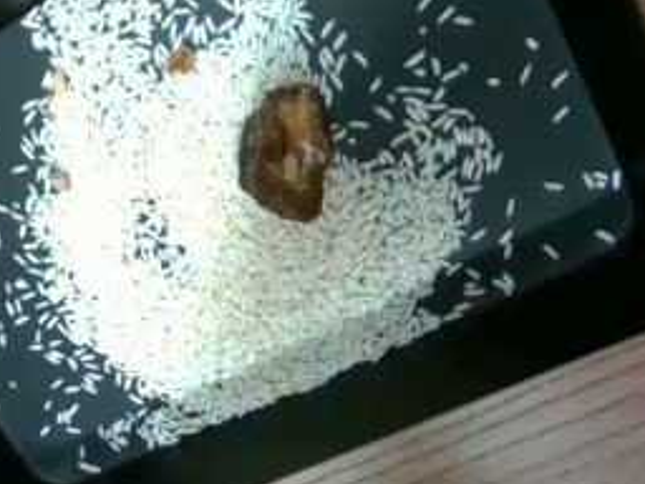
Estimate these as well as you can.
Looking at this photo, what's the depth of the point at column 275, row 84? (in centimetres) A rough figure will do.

Approx. 28 centimetres.

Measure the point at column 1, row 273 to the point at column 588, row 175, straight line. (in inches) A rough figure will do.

Approx. 8 inches.

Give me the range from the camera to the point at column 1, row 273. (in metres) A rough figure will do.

Approx. 0.29 metres.

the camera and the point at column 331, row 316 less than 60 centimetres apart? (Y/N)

Y.

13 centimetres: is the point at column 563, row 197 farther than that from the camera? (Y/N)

Y.

